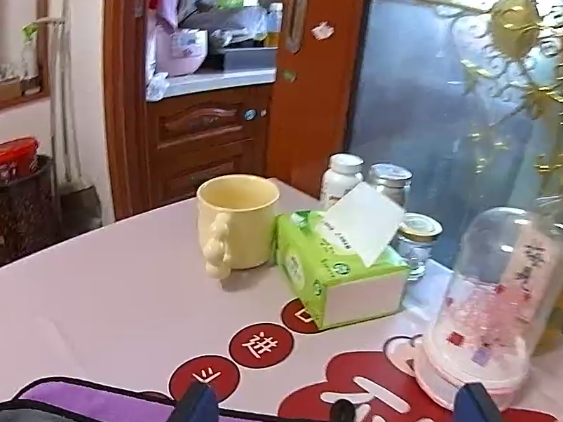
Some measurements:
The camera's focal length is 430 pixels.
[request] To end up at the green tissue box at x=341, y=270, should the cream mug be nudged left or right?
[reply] right
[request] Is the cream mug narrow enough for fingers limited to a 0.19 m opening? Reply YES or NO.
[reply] YES.
